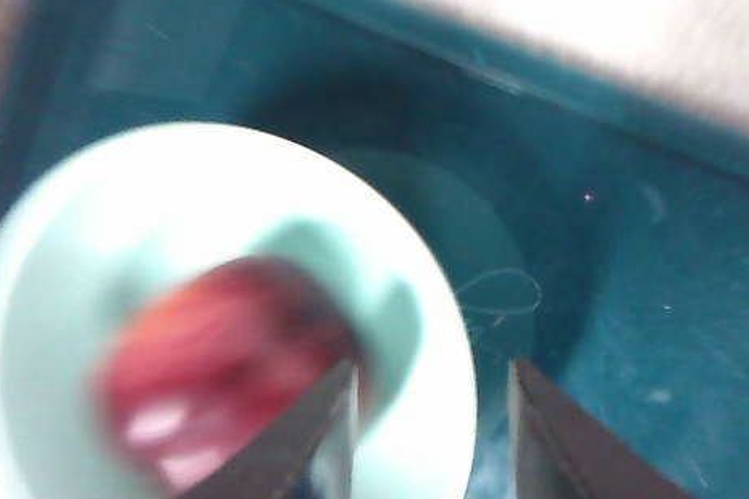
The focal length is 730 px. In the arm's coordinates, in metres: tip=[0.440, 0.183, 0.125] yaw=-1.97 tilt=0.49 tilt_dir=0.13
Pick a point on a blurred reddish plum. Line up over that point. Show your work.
Blurred reddish plum: pixel (217, 375)
Going straight down, the gripper lands at: (471, 359)
Offset right in the image ≈ -0.058 m
Offset up in the image ≈ -0.006 m
Image right, in the arm's axes = (cos(yaw), sin(yaw)) = (cos(-1.97), sin(-1.97)) = (-0.389, -0.921)
Image up, in the arm's axes = (-sin(yaw), cos(yaw)) = (0.921, -0.389)
Move = offset right * image right + offset up * image up = -0.058 * (-0.389, -0.921) + (-0.006) * (0.921, -0.389) = (0.017, 0.056) m
New position = tip + move = (0.440, 0.183) + (0.017, 0.056) = (0.457, 0.239) m
Length of the move = sqrt(0.017^2 + 0.056^2) = 0.059 m
Lined up before the move (within 0.02 m)? 0.059 >= 0.02, so no
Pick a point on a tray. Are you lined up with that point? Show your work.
Tray: pixel (673, 294)
Going straight down, the gripper lands at: (471, 359)
Offset right in the image ≈ 0.043 m
Offset up in the image ≈ 0.013 m
Image right, in the arm's axes = (cos(yaw), sin(yaw)) = (cos(-1.97), sin(-1.97)) = (-0.389, -0.921)
Image up, in the arm's axes = (-sin(yaw), cos(yaw)) = (0.921, -0.389)
Move = offset right * image right + offset up * image up = 0.043 * (-0.389, -0.921) + 0.013 * (0.921, -0.389) = (-0.005, -0.045) m
New position = tip + move = (0.440, 0.183) + (-0.005, -0.045) = (0.435, 0.138) m
Length of the move = sqrt((-0.005)^2 + (-0.045)^2) = 0.045 m
Lined up (within 0.02 m)? 0.045 >= 0.02, so no
